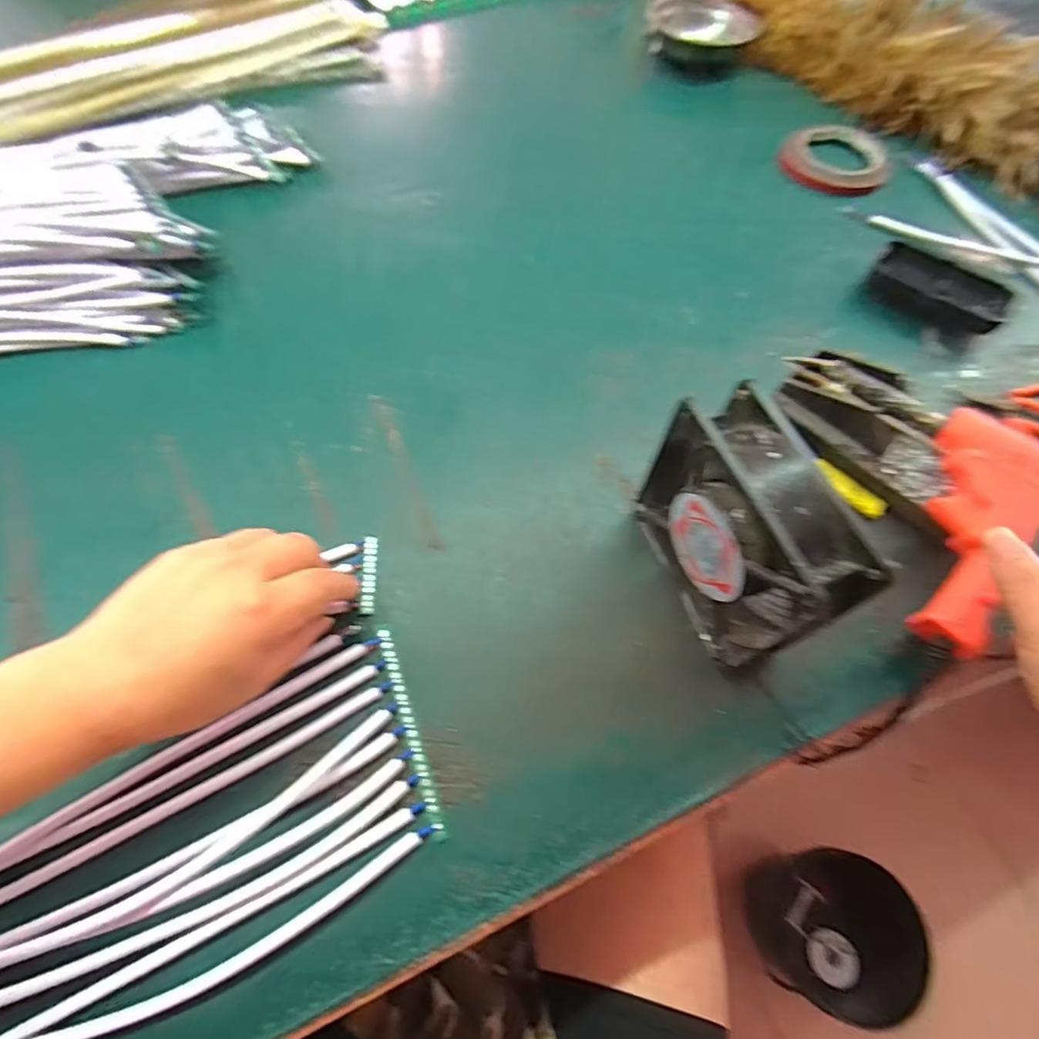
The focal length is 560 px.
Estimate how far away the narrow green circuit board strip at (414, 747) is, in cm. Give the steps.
Endpoints: (380, 629), (441, 839)
Real span ≈ 12.0 cm
Span in the image = √((441 − 380)² + (839 − 629)²) = 219 px
Depth = focal length × real span / span in the image = 560 × 12.0 / 219 = 30.7 cm
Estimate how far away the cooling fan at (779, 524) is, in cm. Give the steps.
Endpoints: (680, 402), (831, 622)
Real span ≈ 14.5 cm
Span in the image = √((831 − 680)² + (622 − 402)²) = 267 px
Depth = focal length × real span / span in the image = 560 × 14.5 / 267 = 30.4 cm
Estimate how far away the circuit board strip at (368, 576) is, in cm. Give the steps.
Endpoints: (371, 536), (366, 615)
Real span ≈ 5.0 cm
Span in the image = √((371 − 366)² + (615 − 536)²) = 79 px
Depth = focal length × real span / span in the image = 560 × 5.0 / 79 = 35.4 cm
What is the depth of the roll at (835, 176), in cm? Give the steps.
Endpoints: (777, 161), (890, 161)
Real span ≈ 11.6 cm
Span in the image = 890 − 777 = 113 px
Depth = focal length × real span / span in the image = 560 × 11.6 / 113 = 57.5 cm
